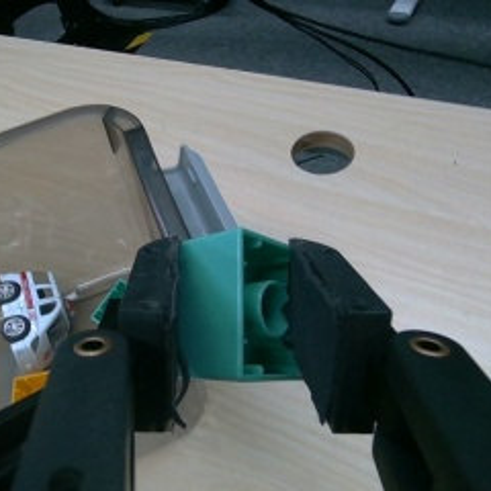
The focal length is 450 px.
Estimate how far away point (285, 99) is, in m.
0.408
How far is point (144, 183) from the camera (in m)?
0.198
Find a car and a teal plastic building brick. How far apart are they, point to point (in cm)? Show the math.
Car: pixel (25, 295), depth ≈ 27.8 cm
Teal plastic building brick: pixel (234, 262), depth ≈ 9.4 cm
Difference in the image plane ≈ 11.8 cm
Depth difference = 27.8 − 9.4 = 18.4 cm
Distance = √(difference in the image plane² + depth difference²) = √(11.8² + 18.4²) = 21.9 cm
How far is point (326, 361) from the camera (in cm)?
7.8
